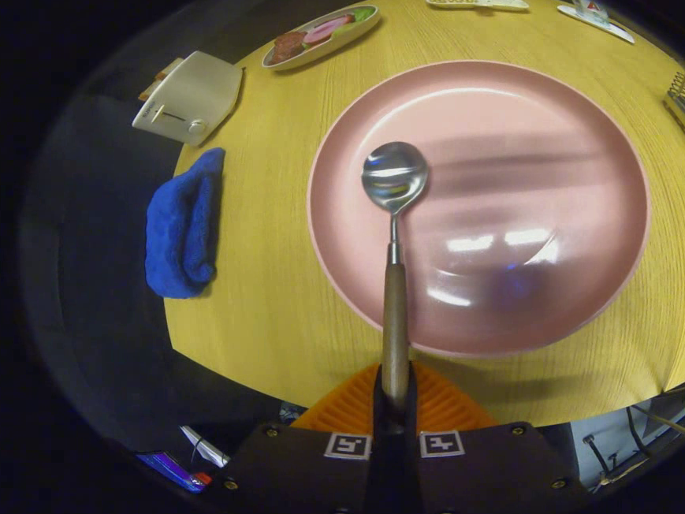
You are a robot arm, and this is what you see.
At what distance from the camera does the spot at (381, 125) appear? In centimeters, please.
Approx. 16.6 centimeters

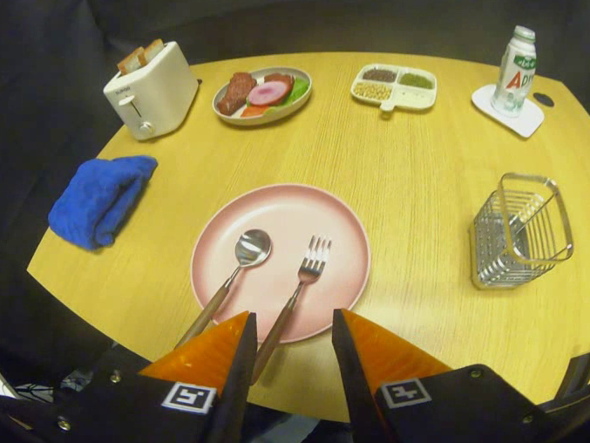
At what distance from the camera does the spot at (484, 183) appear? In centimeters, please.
Approx. 33.0 centimeters

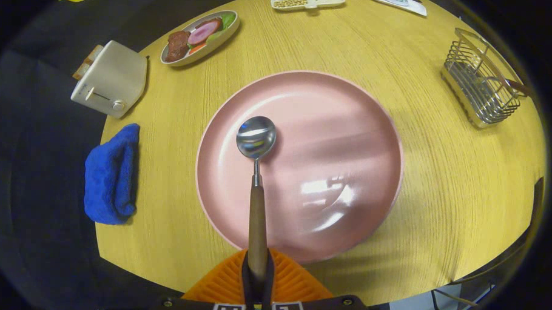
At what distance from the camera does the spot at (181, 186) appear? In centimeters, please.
Approx. 23.9 centimeters

